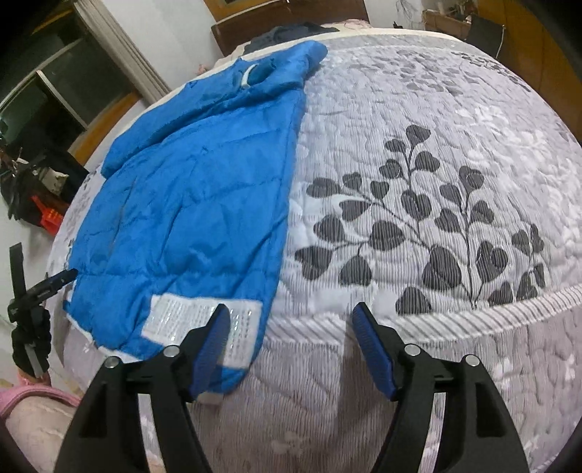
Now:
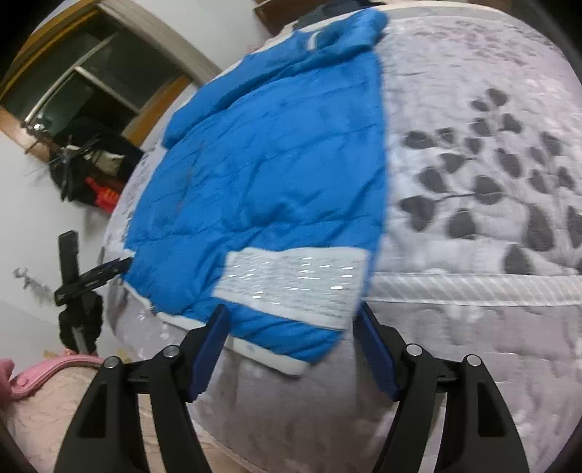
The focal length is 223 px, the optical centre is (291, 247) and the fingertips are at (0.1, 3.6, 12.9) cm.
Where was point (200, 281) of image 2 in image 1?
[131, 321]
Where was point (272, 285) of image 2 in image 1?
[185, 329]
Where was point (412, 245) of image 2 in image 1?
[305, 292]
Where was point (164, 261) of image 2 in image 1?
[100, 298]
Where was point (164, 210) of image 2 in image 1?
[100, 247]
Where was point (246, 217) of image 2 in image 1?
[165, 264]
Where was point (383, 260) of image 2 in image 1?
[278, 306]
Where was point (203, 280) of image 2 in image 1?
[133, 320]
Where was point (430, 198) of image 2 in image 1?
[325, 248]
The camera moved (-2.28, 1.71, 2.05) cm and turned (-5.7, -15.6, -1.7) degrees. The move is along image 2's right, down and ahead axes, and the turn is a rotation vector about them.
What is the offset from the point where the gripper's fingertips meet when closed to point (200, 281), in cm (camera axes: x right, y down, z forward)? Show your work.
Match in image 1: (131, 321)
Lens distortion: too large to triangulate
Depth by eye ≈ 16.8 cm
Right of the camera ≈ -7.3 cm
Down from the camera ≈ 2.8 cm
Offset = (right, down, depth) − fingertips = (-7.3, 2.8, 16.8) − (0.1, 3.6, 12.9) = (-7.4, -0.8, 3.9) cm
Between the fingers? no
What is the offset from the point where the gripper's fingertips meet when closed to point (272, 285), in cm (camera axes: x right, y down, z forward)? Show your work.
Match in image 1: (185, 329)
Lens distortion: too large to triangulate
Depth by eye ≈ 13.6 cm
Right of the camera = (x − centre x) × depth ÷ focal length = (272 − 291) × 13.6 ÷ 223 = -1.2 cm
Down from the camera = (y − centre y) × depth ÷ focal length = (285 − 247) × 13.6 ÷ 223 = 2.3 cm
Offset = (right, down, depth) − fingertips = (-1.2, 2.3, 13.6) − (0.1, 3.6, 12.9) = (-1.3, -1.3, 0.7) cm
Between the fingers? maybe
